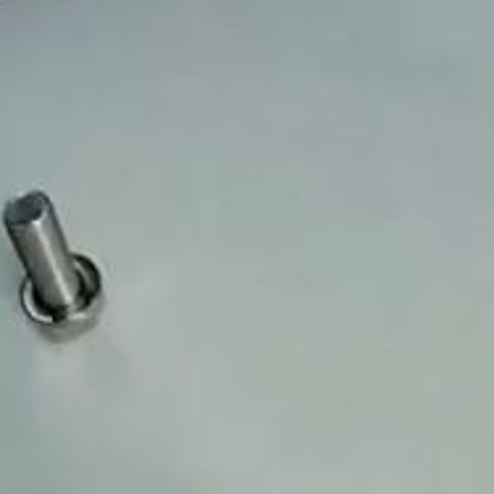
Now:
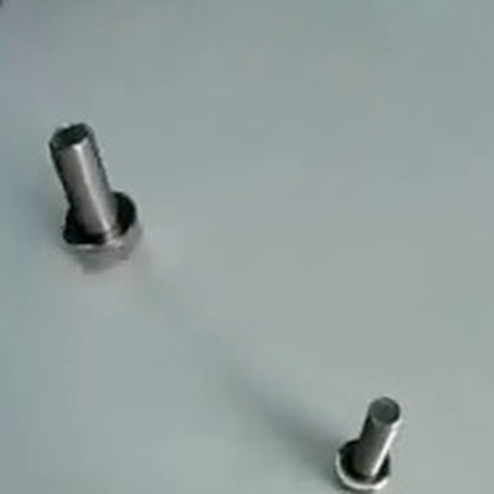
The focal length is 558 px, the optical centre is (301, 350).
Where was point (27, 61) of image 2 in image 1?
[16, 69]
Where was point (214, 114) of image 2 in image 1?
[202, 162]
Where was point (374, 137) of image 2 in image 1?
[373, 211]
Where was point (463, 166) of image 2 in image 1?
[465, 255]
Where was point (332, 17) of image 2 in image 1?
[347, 55]
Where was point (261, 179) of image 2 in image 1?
[242, 251]
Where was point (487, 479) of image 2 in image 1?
out of view
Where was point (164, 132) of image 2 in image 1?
[145, 178]
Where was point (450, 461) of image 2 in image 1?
out of view
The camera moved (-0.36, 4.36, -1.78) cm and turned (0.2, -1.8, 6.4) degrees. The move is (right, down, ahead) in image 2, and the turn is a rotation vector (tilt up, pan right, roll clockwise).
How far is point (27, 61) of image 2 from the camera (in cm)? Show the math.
Match in image 1: (16, 69)
Lens distortion: too large to triangulate
Depth by eye ~ 33.1 cm
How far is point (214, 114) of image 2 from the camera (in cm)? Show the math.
Match in image 1: (202, 162)
Lens distortion: too large to triangulate
Depth by eye ~ 29.3 cm
